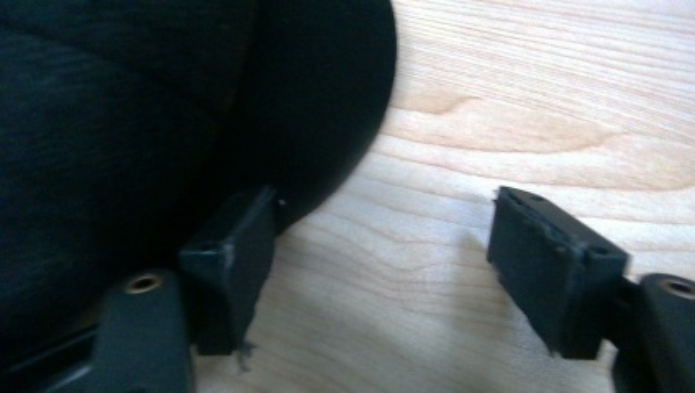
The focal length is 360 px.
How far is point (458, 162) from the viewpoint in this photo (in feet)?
0.42

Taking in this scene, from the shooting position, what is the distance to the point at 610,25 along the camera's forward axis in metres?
0.16

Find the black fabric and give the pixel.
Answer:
[148,115]

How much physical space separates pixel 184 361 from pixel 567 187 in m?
0.13

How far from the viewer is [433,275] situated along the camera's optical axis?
108mm

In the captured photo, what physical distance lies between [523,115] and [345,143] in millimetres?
71

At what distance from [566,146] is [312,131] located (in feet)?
0.31

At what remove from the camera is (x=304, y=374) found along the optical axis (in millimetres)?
97

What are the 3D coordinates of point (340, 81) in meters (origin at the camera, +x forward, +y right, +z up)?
(0.138, -0.003, 0.045)

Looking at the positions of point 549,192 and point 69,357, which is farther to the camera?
point 549,192

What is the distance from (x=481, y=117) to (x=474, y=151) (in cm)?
1.7

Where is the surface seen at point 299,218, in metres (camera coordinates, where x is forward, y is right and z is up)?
(0.117, -0.016, -0.007)

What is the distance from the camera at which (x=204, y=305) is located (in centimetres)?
6.7

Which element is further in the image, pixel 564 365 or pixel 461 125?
pixel 461 125

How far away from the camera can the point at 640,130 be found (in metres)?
0.13

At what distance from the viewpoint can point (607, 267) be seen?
6.2cm

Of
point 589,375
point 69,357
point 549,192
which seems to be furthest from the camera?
point 549,192

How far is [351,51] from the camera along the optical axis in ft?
0.47
